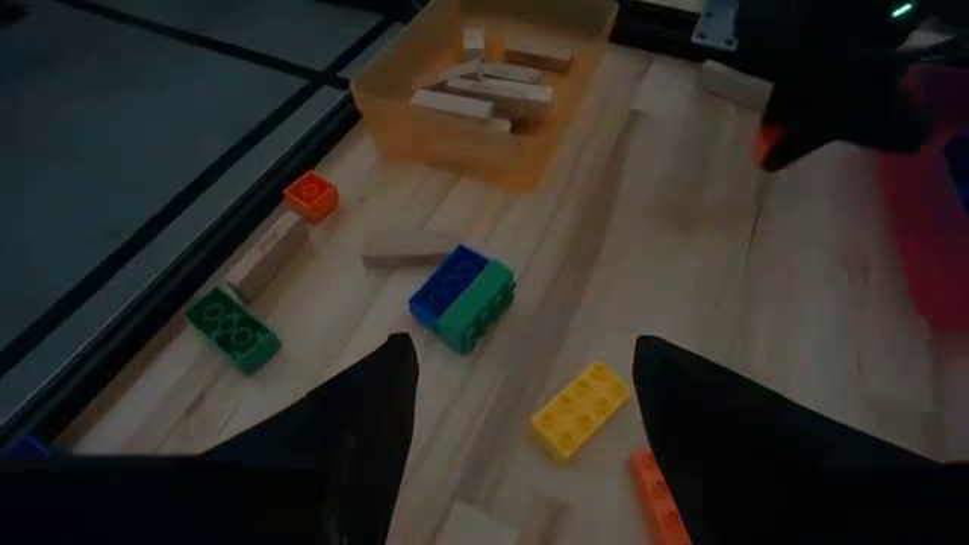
Input: I wonder which is closer to the gripper fingertips, the yellow brick located at [594, 395] or the orange brick located at [311, 194].
Output: The yellow brick
Input: would 11 cm of forward travel leave the gripper short of the small blue block located at [465, 262]
Output: Yes
Input: Within 4 cm, is the end effector aimed at the small blue block located at [465, 262]?
Output: No
Input: Measure the sideways offset of the tan wooden block located at [267, 258] from the jaws.
Output: Left by 17.9 cm
Input: How far must the jaws travel forward to reach the level of the tan wooden block located at [267, 258]?
Output: Approximately 25.7 cm
